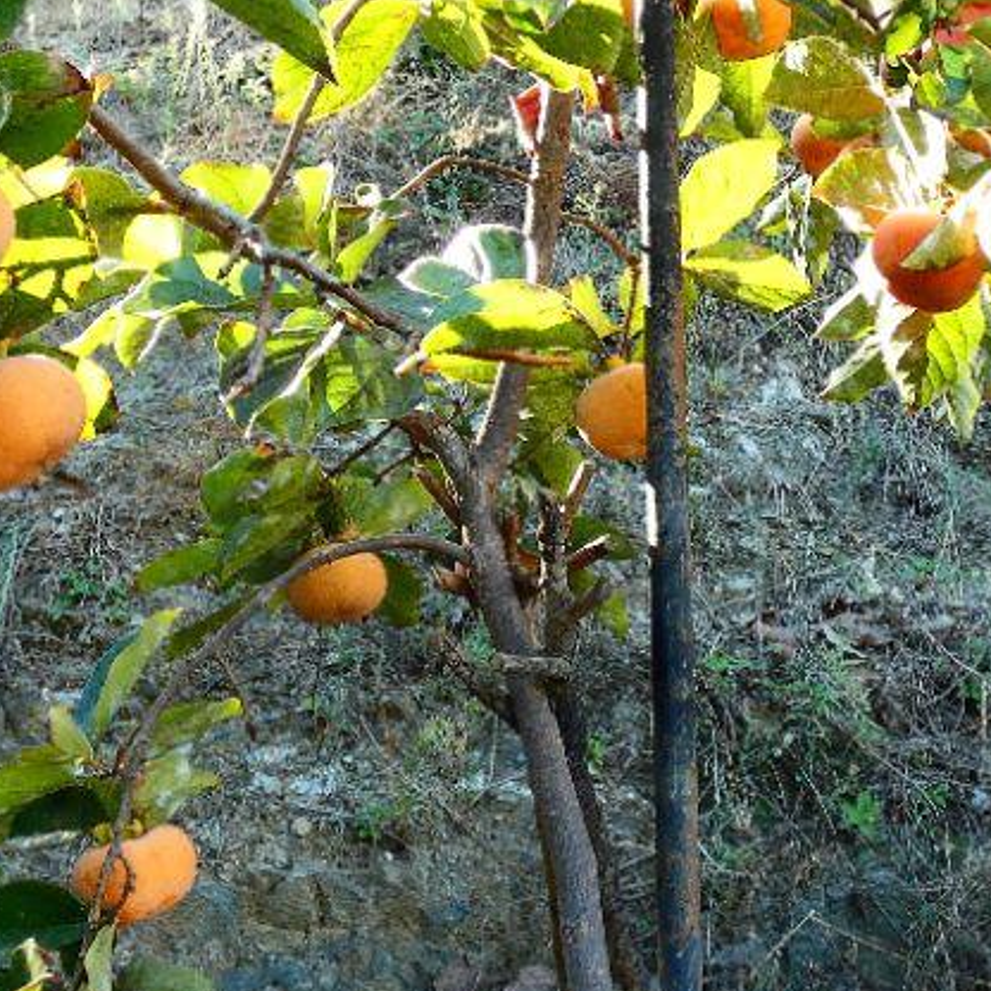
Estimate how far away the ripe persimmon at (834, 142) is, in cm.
122.9
